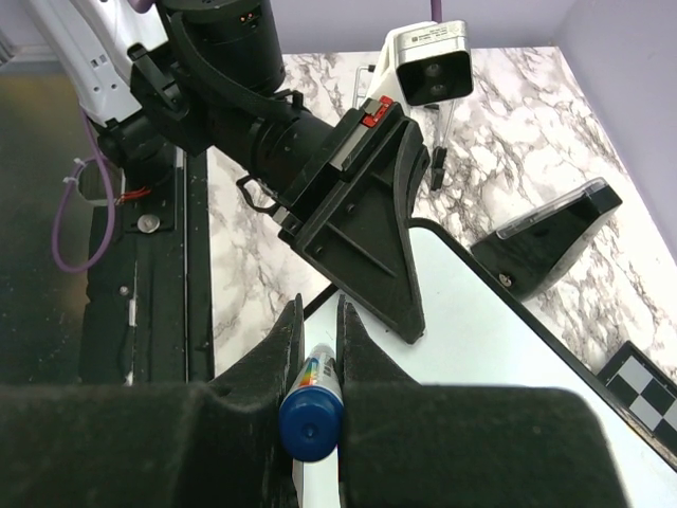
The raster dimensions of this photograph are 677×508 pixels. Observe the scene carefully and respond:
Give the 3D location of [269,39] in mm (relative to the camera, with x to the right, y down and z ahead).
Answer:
(-41, -122, 233)

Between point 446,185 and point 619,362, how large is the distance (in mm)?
347

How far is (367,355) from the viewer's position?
3.62 inches

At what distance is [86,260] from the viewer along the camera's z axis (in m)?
0.559

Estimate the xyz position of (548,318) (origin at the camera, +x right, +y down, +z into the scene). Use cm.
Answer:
(29.6, 8.8, 59.0)

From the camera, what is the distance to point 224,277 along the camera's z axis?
22.44 inches

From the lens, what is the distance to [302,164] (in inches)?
9.72

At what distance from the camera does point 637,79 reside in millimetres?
692

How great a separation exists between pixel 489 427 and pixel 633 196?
83.4 cm

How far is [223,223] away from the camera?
605 millimetres

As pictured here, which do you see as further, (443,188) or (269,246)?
(443,188)

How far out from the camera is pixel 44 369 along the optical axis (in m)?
0.496

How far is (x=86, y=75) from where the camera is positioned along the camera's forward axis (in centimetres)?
43.1

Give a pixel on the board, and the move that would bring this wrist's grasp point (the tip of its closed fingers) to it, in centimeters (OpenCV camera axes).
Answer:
[498,339], offset (8.8, 2.3, 6.6)

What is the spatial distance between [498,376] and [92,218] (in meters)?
0.584

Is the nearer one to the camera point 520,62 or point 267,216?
point 267,216

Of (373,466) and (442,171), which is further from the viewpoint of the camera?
(442,171)

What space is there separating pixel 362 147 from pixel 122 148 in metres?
0.399
